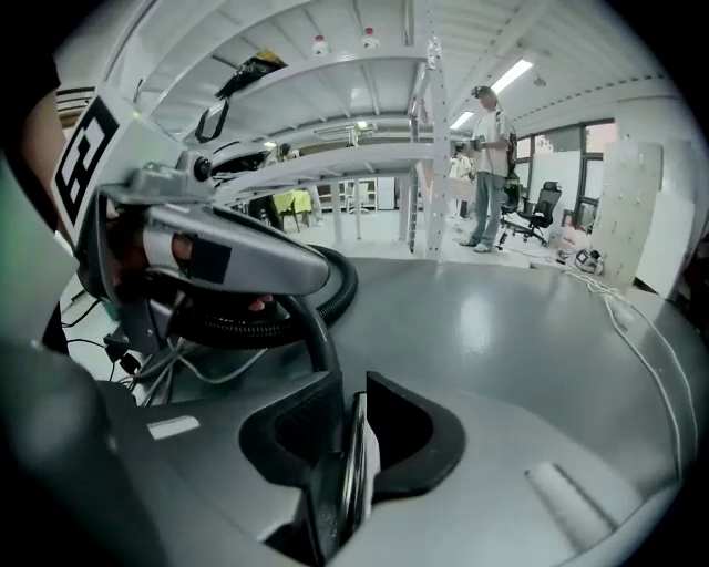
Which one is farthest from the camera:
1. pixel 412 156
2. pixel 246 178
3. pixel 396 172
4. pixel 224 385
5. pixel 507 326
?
pixel 396 172

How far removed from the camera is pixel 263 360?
0.249m

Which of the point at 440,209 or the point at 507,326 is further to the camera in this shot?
the point at 440,209

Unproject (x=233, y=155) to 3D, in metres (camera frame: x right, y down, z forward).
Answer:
(-0.560, -0.606, 0.549)

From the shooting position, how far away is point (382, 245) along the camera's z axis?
3.585 ft

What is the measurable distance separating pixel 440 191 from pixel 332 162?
1.182ft

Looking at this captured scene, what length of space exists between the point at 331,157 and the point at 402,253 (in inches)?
25.98

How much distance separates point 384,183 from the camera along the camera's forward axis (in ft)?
15.507

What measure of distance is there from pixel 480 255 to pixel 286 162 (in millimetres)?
1823

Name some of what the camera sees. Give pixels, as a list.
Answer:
- black curved tube [315,332]
- standing person [486,166]

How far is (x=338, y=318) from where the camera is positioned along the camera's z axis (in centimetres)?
32.9

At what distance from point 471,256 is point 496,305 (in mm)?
1445

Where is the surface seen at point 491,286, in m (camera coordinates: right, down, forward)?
(0.373, -0.001, 0.381)

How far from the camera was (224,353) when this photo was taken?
260 mm

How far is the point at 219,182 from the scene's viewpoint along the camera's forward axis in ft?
1.826

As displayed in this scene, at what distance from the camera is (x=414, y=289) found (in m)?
0.397

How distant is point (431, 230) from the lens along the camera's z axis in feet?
1.759

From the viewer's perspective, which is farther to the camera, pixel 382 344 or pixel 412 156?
pixel 412 156
